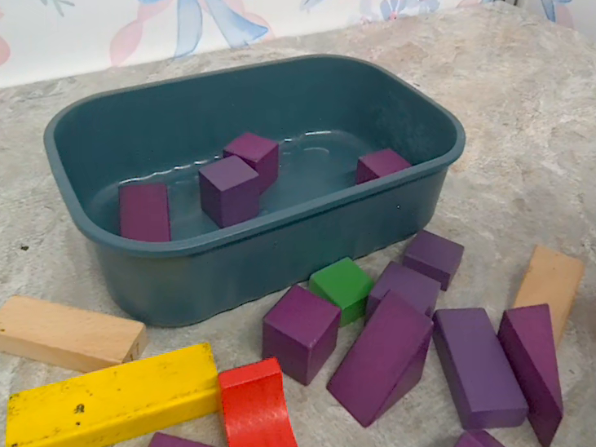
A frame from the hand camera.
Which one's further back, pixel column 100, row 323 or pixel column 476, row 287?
That would be pixel column 476, row 287.

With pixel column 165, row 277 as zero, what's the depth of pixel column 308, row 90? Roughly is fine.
About 164 millimetres further away.

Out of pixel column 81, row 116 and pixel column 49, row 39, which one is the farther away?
It would be pixel column 49, row 39.

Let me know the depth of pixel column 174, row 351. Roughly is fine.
Close to 273 millimetres.

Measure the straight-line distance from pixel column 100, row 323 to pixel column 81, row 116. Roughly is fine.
Just about 132 millimetres.

